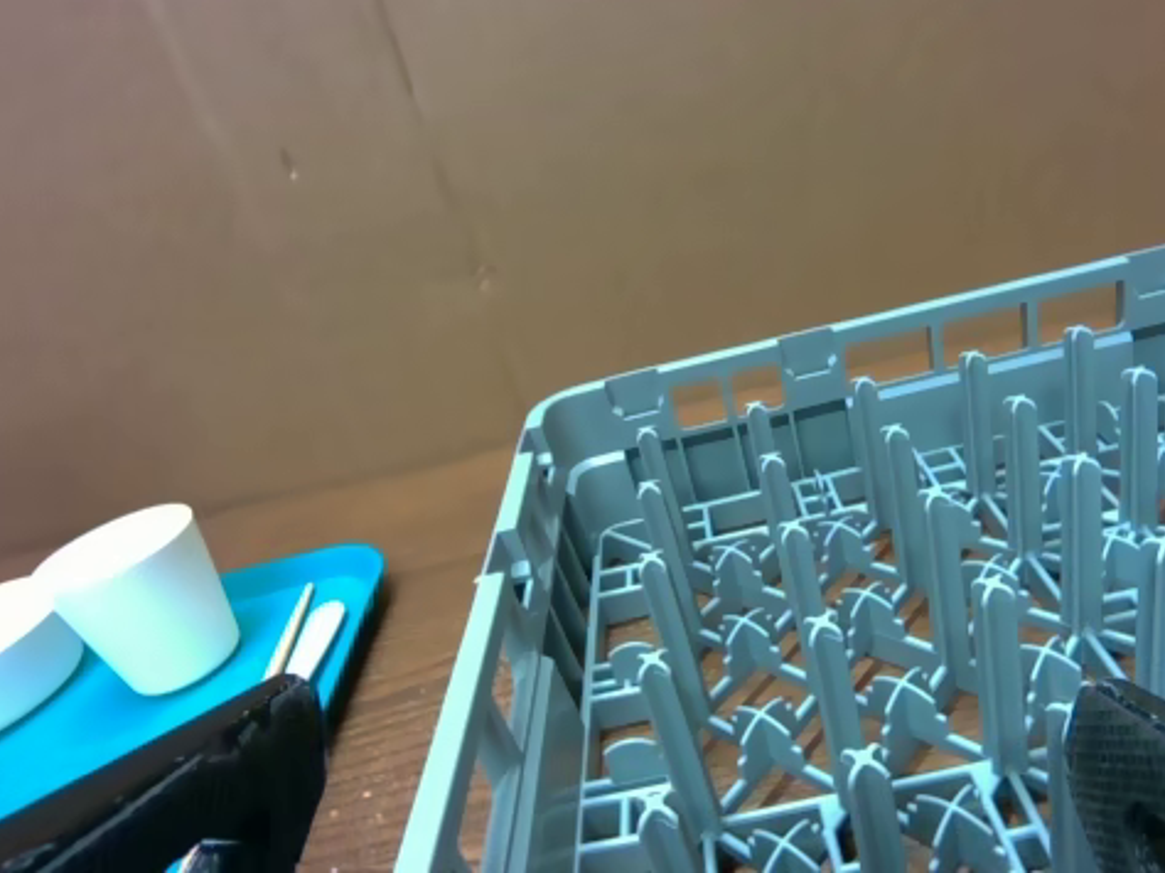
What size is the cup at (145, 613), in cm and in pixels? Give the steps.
Real size: about 10.2 cm
Endpoints: (104, 524), (179, 687)
Apparent size = sqrt((179 - 104)^2 + (687 - 524)^2) = 179 px
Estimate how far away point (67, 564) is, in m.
0.415
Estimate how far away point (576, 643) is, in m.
0.362
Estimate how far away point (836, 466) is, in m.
0.451
